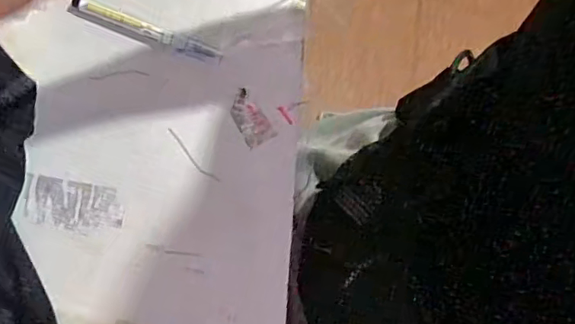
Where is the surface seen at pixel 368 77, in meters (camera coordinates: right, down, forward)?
(0.223, -0.247, 1.825)

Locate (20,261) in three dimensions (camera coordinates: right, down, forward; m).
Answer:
(-0.203, 0.075, 0.387)

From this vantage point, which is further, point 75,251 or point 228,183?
point 228,183

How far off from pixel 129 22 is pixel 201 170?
14.2cm

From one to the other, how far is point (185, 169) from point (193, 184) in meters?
0.015

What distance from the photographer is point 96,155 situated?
446 millimetres

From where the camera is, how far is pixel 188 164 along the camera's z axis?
1.497 feet

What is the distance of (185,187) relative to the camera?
1.478 ft

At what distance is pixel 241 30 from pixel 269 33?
0.083ft

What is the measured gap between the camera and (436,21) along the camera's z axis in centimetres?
173.0

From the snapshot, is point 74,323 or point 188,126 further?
point 188,126

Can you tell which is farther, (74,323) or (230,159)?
(230,159)

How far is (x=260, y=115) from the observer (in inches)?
18.91

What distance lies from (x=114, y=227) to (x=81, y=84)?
0.131 meters

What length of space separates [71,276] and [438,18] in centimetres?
150.7

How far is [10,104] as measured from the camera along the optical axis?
0.346 meters

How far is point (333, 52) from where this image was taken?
1769 mm

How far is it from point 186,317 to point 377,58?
1485 mm

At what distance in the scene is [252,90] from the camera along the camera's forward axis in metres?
0.485

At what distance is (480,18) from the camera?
175.1 centimetres

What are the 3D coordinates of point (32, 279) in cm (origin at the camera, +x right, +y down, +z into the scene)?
(-19.6, 8.9, 39.1)
